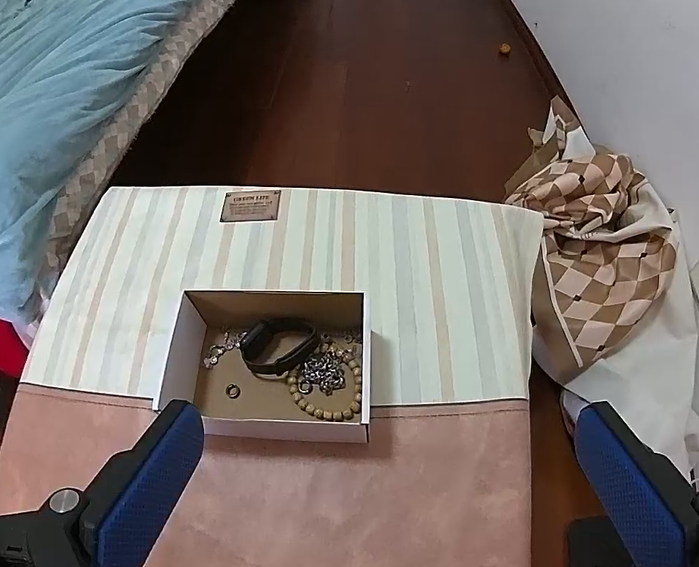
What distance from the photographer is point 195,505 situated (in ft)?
1.196

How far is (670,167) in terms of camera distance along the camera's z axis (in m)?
0.747

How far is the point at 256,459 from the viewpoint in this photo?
388 mm

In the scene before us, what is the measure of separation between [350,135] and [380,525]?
116.1cm

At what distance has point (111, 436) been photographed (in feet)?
1.316

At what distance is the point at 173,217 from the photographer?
555 millimetres

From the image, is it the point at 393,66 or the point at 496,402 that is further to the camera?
the point at 393,66

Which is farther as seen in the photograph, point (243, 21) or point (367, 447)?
point (243, 21)

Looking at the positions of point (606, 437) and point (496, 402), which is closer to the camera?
point (606, 437)

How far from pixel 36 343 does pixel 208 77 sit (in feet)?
4.580

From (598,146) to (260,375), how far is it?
1088mm

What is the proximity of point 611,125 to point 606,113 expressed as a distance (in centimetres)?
5.8

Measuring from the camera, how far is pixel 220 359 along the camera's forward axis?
443mm

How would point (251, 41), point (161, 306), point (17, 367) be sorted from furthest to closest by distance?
point (251, 41)
point (17, 367)
point (161, 306)

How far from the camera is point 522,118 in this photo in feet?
4.394

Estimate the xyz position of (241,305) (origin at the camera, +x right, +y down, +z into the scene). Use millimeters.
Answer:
(-103, 21, 421)

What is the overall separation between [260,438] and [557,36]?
5.157 ft

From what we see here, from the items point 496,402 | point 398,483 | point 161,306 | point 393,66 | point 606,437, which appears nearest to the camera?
point 606,437

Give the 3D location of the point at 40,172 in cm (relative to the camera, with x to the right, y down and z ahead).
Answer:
(-44.0, -15.2, 51.1)

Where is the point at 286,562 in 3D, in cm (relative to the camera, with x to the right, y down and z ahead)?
(-5.9, 24.2, 33.5)

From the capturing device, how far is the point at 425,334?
0.449m

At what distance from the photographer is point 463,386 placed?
0.416m

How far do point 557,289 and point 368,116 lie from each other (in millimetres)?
863
